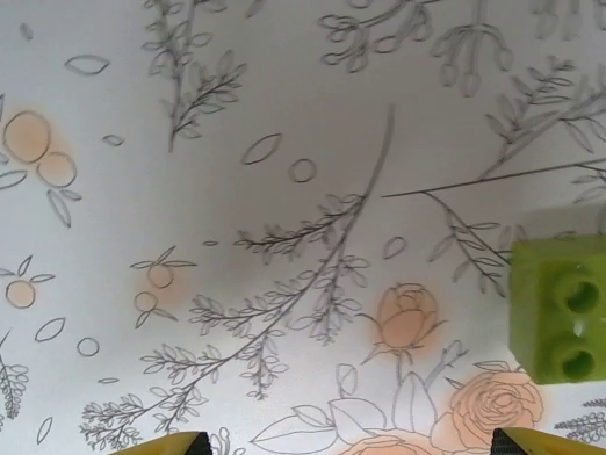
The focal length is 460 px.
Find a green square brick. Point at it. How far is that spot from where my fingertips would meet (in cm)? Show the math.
Where the fingertips would meet: pixel (354, 450), depth ~ 9.3 cm
Green square brick: pixel (594, 308), depth ~ 10.0 cm
Ahead = object depth - fingertip depth = 10.0 - 9.3 = 0.7 cm
Right of the fingertips ~ 5.4 cm
Down from the fingertips ~ -2.9 cm
Total distance = sqrt(ahead**2 + right**2 + down**2) = sqrt(0.7**2 + 5.4**2 + (-2.9)**2) = 6.2 cm
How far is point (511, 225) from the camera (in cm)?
11.7
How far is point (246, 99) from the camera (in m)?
0.11
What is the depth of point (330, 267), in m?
0.12
